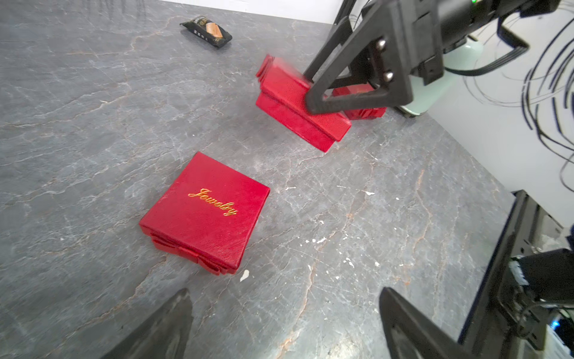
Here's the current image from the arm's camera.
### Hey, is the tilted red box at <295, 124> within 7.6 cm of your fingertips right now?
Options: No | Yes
No

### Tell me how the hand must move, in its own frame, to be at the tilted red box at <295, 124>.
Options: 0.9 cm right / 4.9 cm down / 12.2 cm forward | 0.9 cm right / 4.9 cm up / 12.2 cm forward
0.9 cm right / 4.9 cm up / 12.2 cm forward

